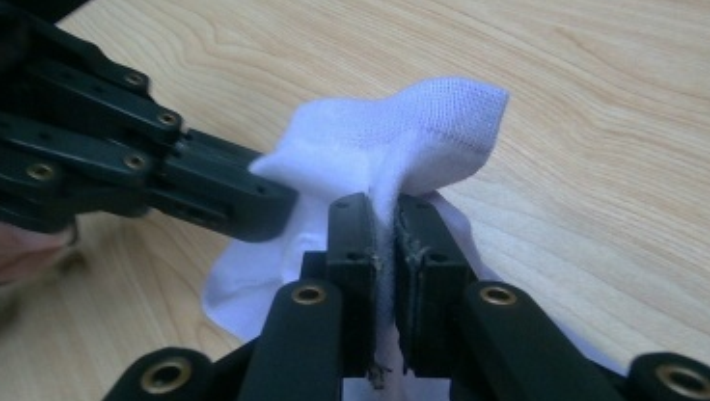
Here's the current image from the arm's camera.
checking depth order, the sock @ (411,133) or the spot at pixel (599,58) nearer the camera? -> The sock @ (411,133) is closer.
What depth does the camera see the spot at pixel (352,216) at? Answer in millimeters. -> Its depth is about 88 mm.
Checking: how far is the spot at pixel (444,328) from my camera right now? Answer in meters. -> Somewhere near 0.07 m.
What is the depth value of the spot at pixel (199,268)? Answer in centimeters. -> The spot at pixel (199,268) sits about 19 cm away.
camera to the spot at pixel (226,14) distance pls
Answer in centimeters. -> Somewhere near 31 cm.
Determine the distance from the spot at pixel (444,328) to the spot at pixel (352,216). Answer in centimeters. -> That's roughly 3 cm.
